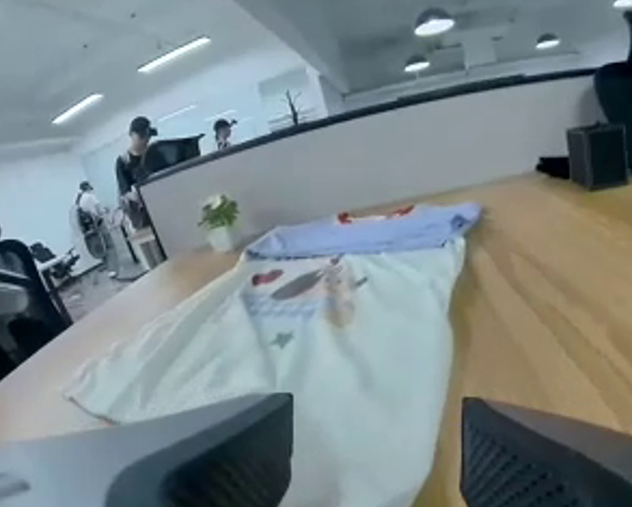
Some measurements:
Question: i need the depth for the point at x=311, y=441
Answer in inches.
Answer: 7.9 inches

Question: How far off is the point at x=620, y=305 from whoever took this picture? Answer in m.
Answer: 0.201 meters

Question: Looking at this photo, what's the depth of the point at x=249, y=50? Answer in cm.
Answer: 493.2 centimeters

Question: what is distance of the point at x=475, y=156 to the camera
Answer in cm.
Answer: 75.4 centimeters

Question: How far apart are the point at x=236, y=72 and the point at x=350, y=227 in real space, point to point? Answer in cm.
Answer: 553.1 centimeters

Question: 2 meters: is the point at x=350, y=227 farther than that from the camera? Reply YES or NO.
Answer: NO

